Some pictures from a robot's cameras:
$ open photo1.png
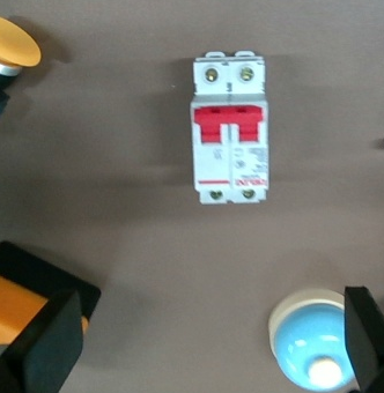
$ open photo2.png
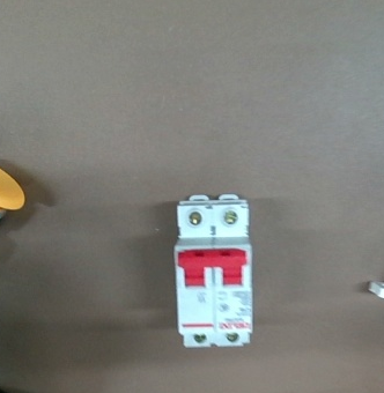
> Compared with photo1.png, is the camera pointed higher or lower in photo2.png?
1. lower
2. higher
2
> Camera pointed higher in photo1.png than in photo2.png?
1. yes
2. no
2
